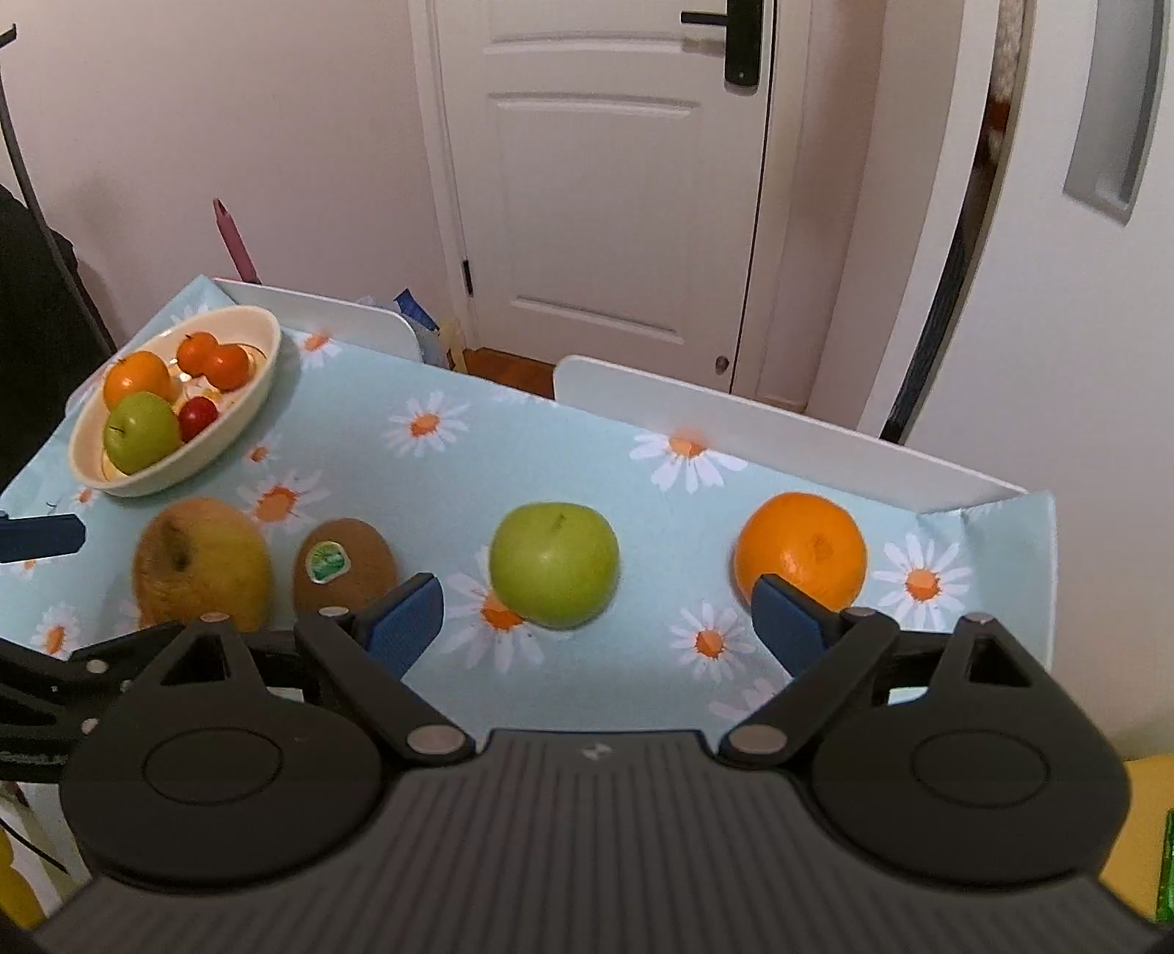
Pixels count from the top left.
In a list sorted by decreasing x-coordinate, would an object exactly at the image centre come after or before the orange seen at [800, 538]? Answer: after
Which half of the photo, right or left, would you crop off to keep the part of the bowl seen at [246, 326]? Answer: right
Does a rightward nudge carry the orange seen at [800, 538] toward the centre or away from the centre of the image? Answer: away from the centre
